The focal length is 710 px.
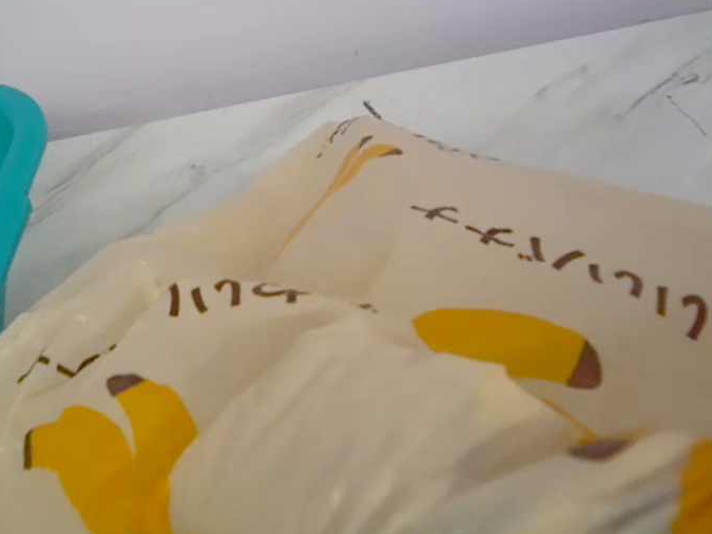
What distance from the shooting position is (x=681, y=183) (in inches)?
17.80

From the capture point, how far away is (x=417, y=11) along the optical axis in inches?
19.61

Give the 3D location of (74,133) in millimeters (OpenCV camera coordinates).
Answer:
(-182, -82, 436)

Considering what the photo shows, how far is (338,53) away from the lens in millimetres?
491

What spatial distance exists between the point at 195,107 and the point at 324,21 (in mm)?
95

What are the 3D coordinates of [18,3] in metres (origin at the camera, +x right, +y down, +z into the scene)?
(-0.187, -0.139, 0.368)

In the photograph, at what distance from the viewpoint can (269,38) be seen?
45.9 centimetres

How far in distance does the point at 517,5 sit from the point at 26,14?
325 millimetres

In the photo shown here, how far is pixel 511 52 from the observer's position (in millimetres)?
528

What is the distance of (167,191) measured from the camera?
1.298 feet

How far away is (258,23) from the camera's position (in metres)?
0.449

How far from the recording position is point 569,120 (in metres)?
0.482

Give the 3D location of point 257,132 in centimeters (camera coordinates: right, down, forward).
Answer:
(-6.3, -7.7, 44.0)

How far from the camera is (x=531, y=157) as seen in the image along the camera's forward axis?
1.481ft
